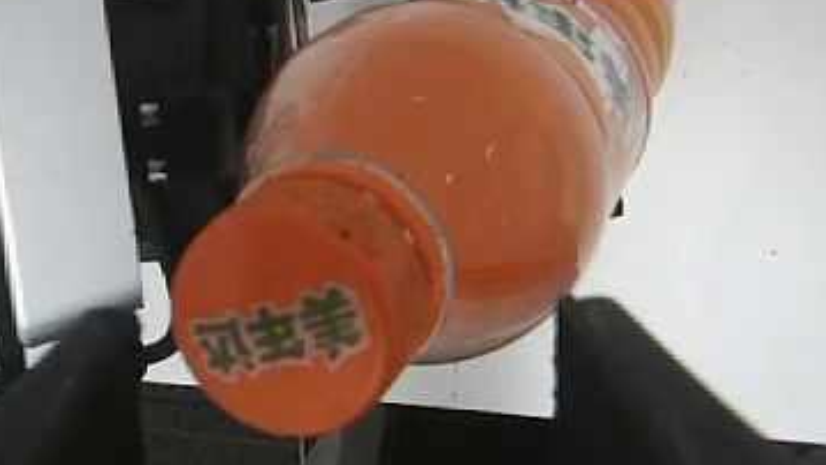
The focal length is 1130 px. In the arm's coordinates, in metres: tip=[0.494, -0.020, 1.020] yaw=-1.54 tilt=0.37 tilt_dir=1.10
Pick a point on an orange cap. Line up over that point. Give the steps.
Orange cap: pixel (311, 291)
Where the gripper would land: (387, 330)
Gap right in the picture ≈ -0.009 m
Gap up in the picture ≈ 0.004 m
Picture right, in the arm's axes = (cos(yaw), sin(yaw)) = (cos(-1.54), sin(-1.54)) = (0.031, -1.000)
Picture up, in the arm's axes = (-sin(yaw), cos(yaw)) = (1.000, 0.031)
Move = gap right * picture right + gap up * picture up = -0.009 * (0.031, -1.000) + 0.004 * (1.000, 0.031) = (0.004, 0.009) m
New position = tip + move = (0.494, -0.020) + (0.004, 0.009) = (0.498, -0.011) m
Length of the move = sqrt(0.004^2 + 0.009^2) = 0.010 m
Lined up already (within 0.02 m)? 0.010 < 0.02, so yes
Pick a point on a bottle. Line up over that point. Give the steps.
Bottle: pixel (442, 153)
Where the gripper would land: (387, 330)
Gap right in the picture ≈ -0.001 m
Gap up in the picture ≈ 0.015 m
Picture right, in the arm's axes = (cos(yaw), sin(yaw)) = (cos(-1.54), sin(-1.54)) = (0.031, -1.000)
Picture up, in the arm's axes = (-sin(yaw), cos(yaw)) = (1.000, 0.031)
Move = gap right * picture right + gap up * picture up = -0.001 * (0.031, -1.000) + 0.015 * (1.000, 0.031) = (0.015, 0.001) m
New position = tip + move = (0.494, -0.020) + (0.015, 0.001) = (0.509, -0.019) m
Length of the move = sqrt(0.015^2 + 0.001^2) = 0.015 m
Lined up already (within 0.02 m)? 0.015 < 0.02, so yes
